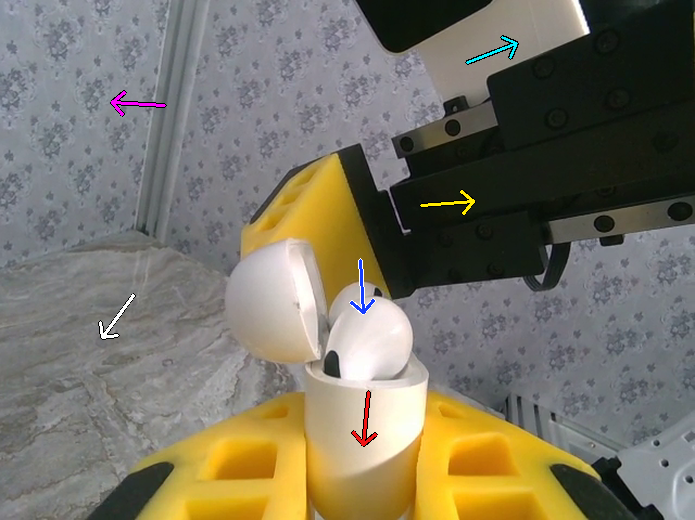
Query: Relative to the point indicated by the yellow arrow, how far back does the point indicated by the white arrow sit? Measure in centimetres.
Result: 36.3
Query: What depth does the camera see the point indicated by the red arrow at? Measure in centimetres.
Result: 6.5
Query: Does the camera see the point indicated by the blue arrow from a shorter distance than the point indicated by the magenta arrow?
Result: yes
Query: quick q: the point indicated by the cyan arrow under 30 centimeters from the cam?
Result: yes
